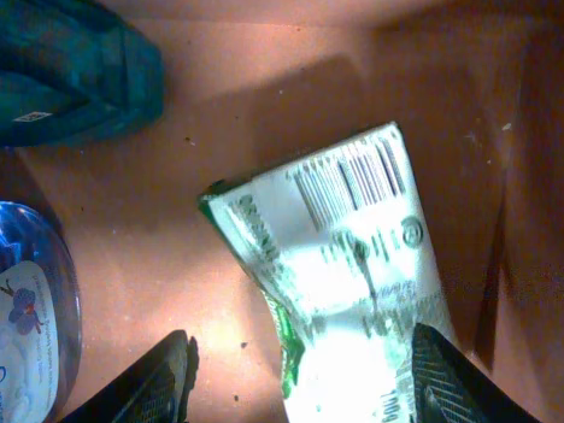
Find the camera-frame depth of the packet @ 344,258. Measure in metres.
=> About 0.098 m.
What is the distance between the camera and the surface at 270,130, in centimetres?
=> I'd estimate 13.0 cm.
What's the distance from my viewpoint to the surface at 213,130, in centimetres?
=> I'd estimate 13.2 cm.
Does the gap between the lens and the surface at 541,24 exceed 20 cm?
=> No
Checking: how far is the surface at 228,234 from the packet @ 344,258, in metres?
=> approx 0.030 m
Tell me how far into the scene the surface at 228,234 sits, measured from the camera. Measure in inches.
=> Close to 3.9 in.
